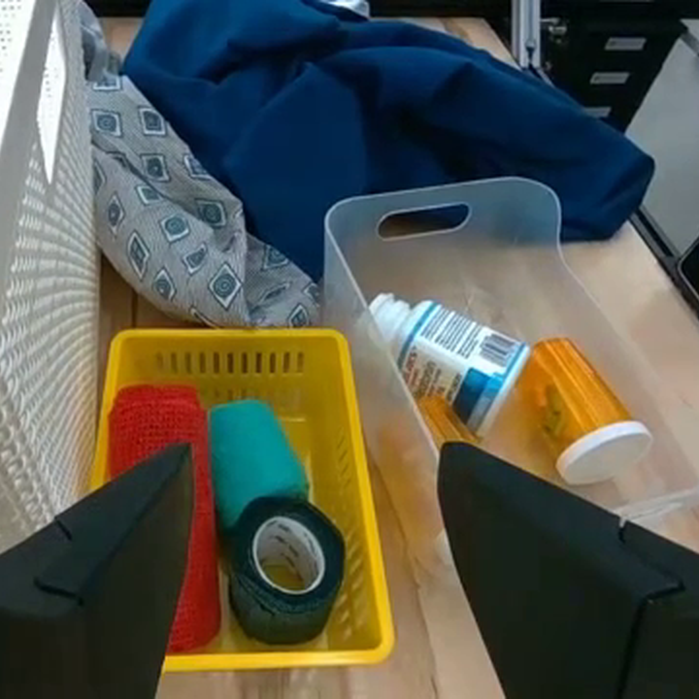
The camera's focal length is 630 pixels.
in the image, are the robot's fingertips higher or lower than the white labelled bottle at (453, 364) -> lower
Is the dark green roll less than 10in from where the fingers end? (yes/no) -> yes
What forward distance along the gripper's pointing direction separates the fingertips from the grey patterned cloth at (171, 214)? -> ~9.4in
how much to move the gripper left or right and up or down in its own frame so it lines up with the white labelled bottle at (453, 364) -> right 3.4in / down 2.2in
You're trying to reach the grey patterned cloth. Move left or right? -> left
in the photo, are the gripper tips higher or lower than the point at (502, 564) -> higher
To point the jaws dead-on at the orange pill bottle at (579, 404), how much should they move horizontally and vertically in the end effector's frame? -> right 6.0in / down 3.1in
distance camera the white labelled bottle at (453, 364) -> ~12.6in
